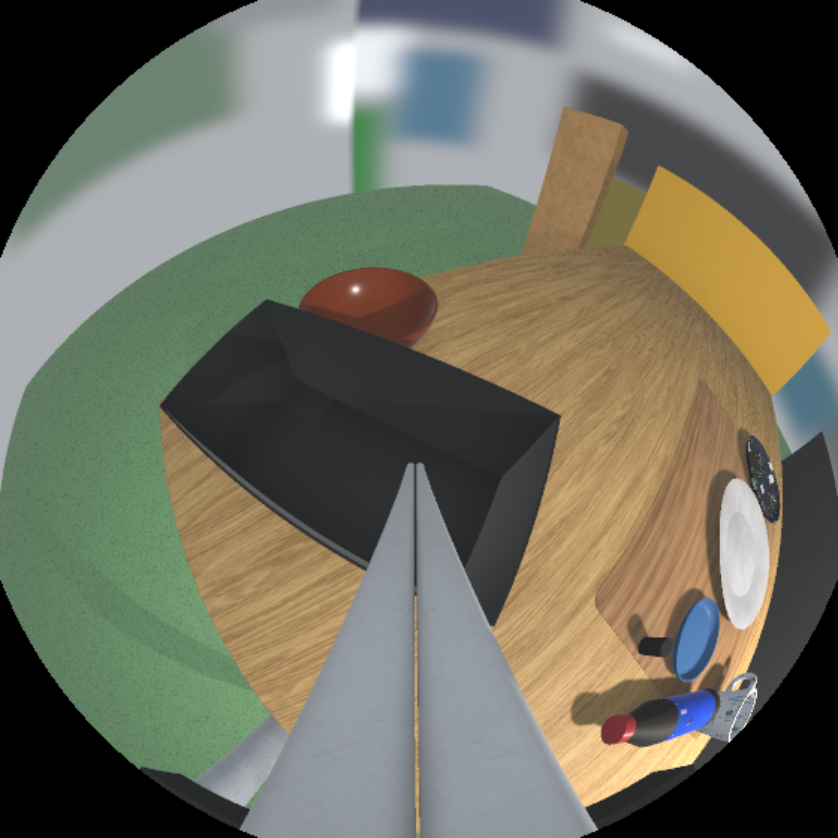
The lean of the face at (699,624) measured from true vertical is 90°.
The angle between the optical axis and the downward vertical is 32°.
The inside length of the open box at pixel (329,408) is 21 centimetres.
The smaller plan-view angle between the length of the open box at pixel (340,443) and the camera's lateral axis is 26°.
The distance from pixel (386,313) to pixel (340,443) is 17 centimetres.
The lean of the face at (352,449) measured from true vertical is 90°.
